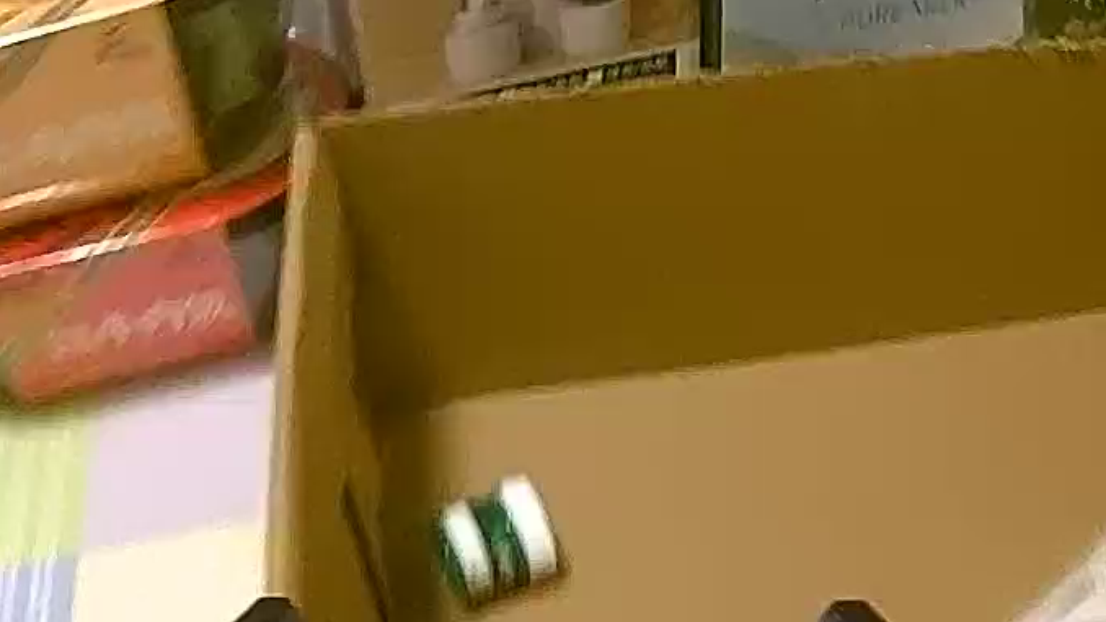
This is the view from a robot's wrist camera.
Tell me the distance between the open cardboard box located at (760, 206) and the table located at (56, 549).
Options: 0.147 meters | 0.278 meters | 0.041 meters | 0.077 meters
0.278 meters

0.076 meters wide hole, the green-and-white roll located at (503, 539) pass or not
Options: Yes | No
Yes

